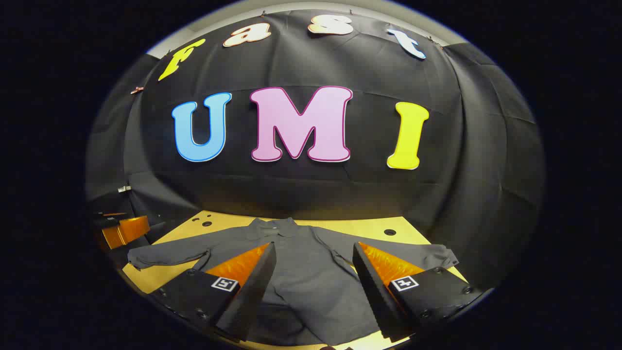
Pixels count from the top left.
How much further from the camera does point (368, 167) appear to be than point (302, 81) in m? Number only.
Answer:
0.145
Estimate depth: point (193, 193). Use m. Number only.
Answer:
0.636
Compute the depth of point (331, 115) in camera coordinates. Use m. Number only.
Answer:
0.509
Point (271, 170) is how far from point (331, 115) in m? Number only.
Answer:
0.329
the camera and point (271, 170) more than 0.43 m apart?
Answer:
yep
